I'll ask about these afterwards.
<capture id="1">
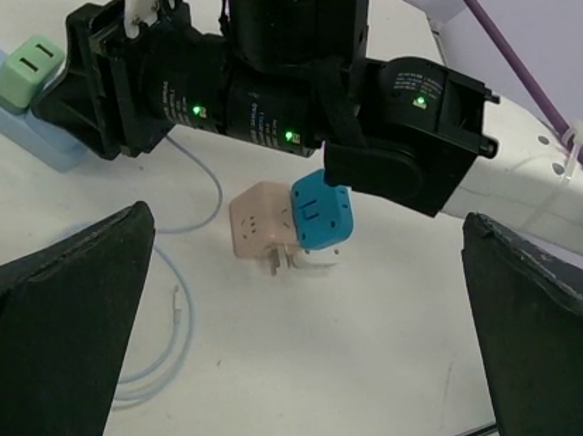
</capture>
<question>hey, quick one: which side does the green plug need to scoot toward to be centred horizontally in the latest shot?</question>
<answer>right</answer>
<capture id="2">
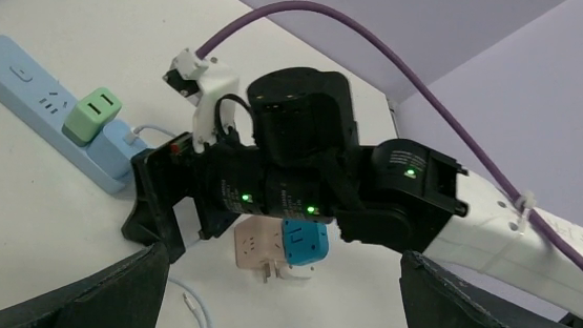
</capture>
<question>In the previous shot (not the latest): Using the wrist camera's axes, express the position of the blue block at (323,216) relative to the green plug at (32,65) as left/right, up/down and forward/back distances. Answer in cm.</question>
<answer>right by 20, down by 11, forward by 10</answer>
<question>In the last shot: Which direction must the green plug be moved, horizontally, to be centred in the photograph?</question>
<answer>right</answer>
